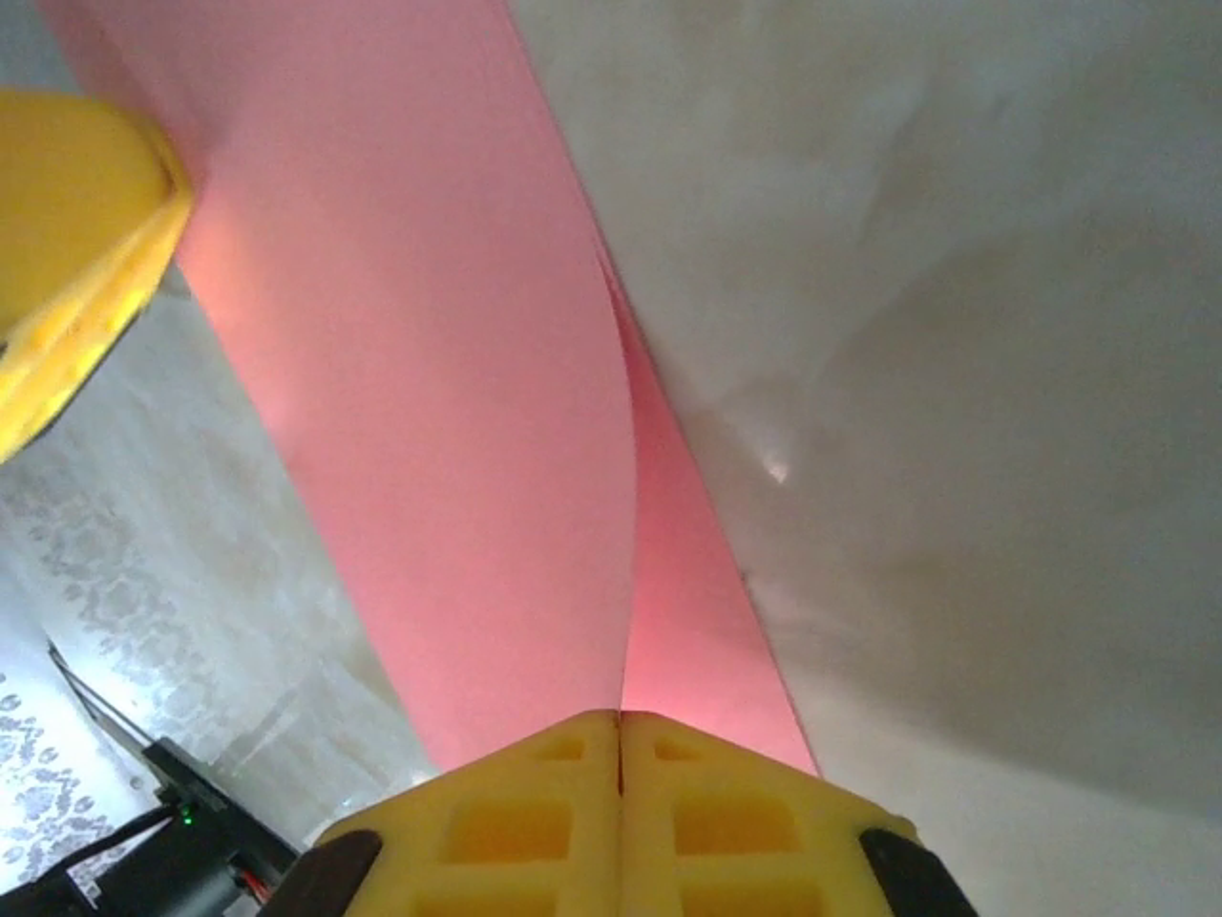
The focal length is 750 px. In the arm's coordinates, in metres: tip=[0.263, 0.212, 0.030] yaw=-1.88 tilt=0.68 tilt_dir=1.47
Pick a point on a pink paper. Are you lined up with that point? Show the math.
Pink paper: at (392, 258)
Going straight down, the gripper lands at: (704, 652)
Error right in the picture ≈ -0.056 m
Error up in the picture ≈ 0.046 m
Picture right, in the arm's axes = (cos(yaw), sin(yaw)) = (cos(-1.88), sin(-1.88)) = (-0.304, -0.953)
Picture up, in the arm's axes = (-sin(yaw), cos(yaw)) = (0.953, -0.304)
Move = error right × picture right + error up × picture up = -0.056 × (-0.304, -0.953) + 0.046 × (0.953, -0.304) = (0.061, 0.039) m
Target = tip + move = (0.263, 0.212) + (0.061, 0.039) = (0.324, 0.251) m
Length of the move = √(0.061² + 0.039²) = 0.072 m
Lined up (within 0.02 m)? 0.072 ≥ 0.02, so no
